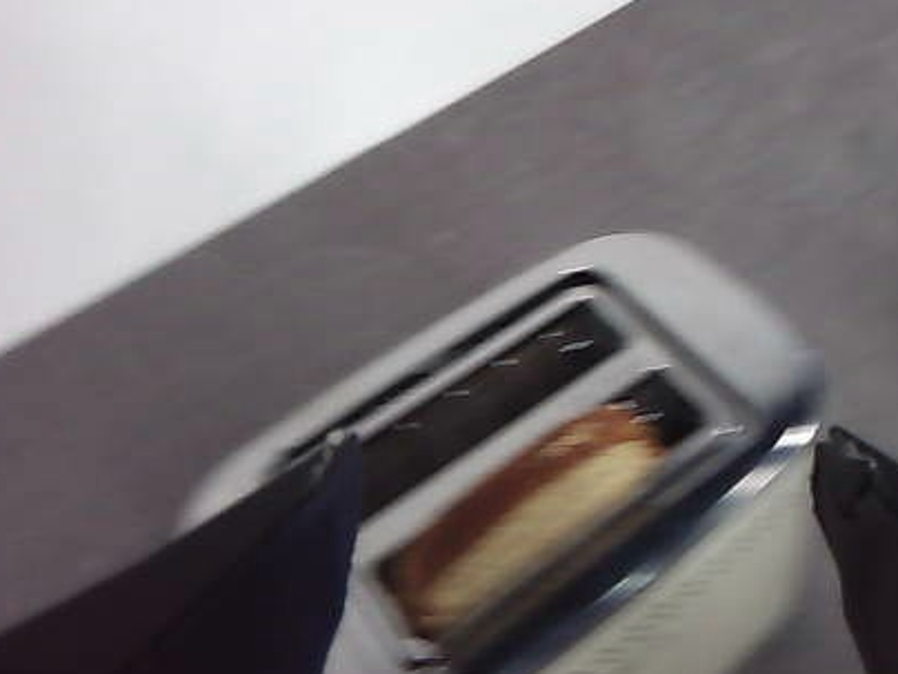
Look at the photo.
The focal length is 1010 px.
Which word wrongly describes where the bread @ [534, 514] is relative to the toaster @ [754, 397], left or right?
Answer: Right
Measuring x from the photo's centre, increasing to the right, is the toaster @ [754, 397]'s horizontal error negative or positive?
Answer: Positive
